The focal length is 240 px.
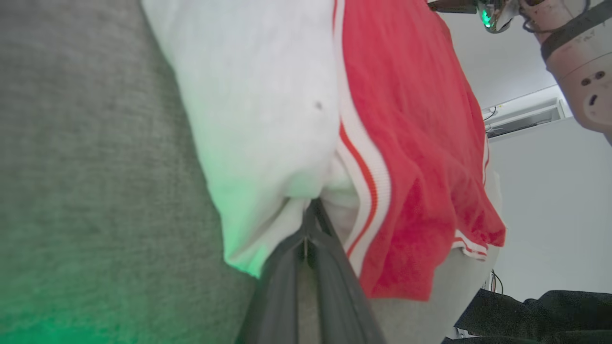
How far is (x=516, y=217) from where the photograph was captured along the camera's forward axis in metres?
1.008

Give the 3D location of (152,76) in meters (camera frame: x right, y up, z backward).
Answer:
(-0.042, 0.025, -0.065)

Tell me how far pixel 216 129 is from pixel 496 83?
1371 millimetres

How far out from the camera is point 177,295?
62mm

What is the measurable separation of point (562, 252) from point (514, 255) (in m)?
0.161

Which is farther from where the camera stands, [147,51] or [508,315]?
[508,315]

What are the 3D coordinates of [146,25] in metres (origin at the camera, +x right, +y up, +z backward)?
(-0.046, 0.040, -0.066)

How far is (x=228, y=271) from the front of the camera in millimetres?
72

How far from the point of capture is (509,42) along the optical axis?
2.571 feet

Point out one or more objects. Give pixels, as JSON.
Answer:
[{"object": "garment", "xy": [406, 120]}]

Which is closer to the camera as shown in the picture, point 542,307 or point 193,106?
point 193,106

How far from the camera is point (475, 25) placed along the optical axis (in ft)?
2.277

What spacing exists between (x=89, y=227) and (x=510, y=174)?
1.486 meters

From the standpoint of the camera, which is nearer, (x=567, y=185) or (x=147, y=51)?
(x=147, y=51)

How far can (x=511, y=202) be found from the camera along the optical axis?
3.440ft

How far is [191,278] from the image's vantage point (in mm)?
64

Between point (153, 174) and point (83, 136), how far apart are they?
17 mm

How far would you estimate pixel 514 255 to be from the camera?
3.105ft
